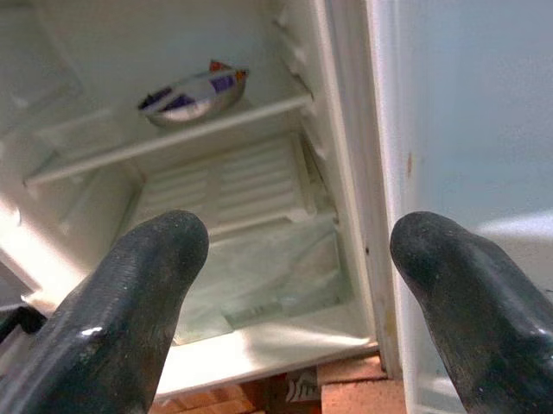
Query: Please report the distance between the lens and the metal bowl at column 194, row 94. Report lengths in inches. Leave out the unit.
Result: 18.3
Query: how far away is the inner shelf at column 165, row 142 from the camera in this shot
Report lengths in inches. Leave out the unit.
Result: 17.9
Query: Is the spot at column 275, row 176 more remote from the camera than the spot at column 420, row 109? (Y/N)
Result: Y
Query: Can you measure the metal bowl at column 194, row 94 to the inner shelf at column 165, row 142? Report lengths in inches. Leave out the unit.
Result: 3.0
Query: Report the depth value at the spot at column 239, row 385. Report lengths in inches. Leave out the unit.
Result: 25.8
